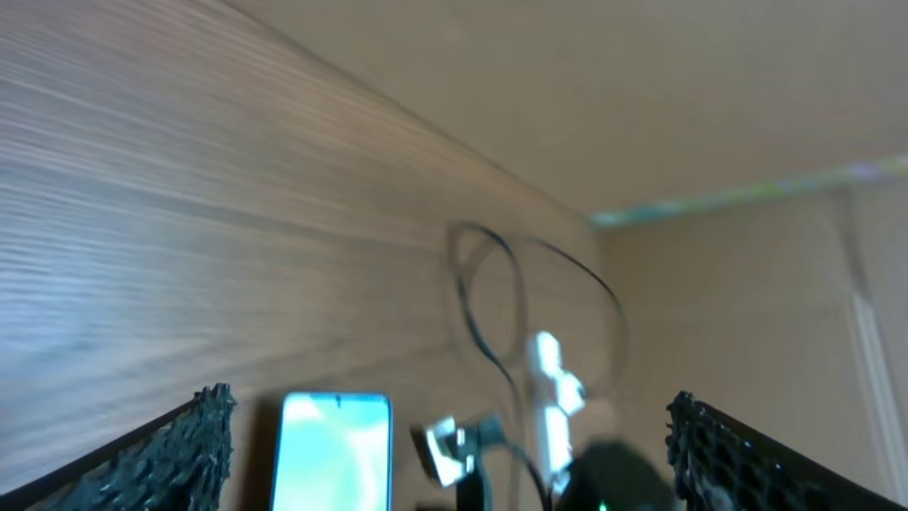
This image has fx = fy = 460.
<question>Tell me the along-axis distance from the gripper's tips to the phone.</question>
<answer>145 millimetres</answer>
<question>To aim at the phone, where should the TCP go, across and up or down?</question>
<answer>92 millimetres to the left; 214 millimetres down</answer>
